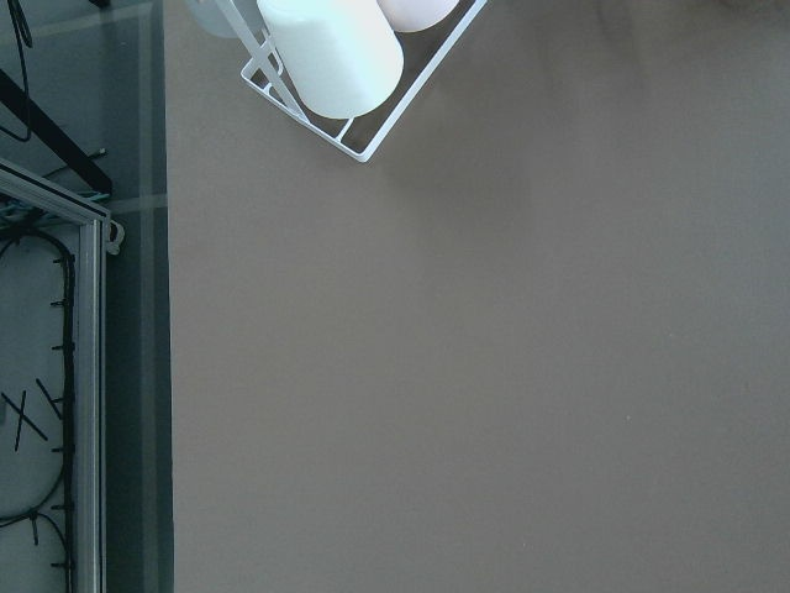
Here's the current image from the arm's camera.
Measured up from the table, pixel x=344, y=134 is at 0.0 centimeters.
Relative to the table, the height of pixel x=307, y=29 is 13.8 centimeters.
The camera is 42.6 centimeters above the table.
